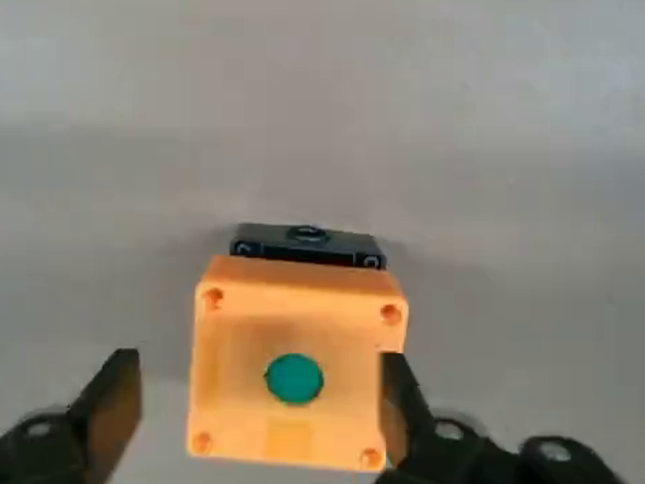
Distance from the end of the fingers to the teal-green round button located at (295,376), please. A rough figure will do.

Measured at the fingertips, my distance to the teal-green round button located at (295,376) is 4 centimetres.

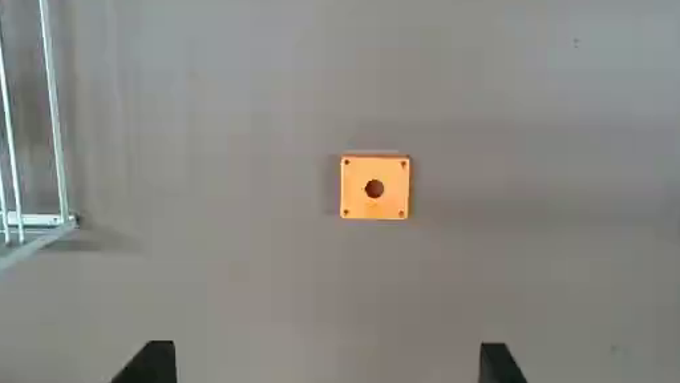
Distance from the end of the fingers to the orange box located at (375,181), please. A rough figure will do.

Measured at the fingertips, my distance to the orange box located at (375,181) is 44 centimetres.

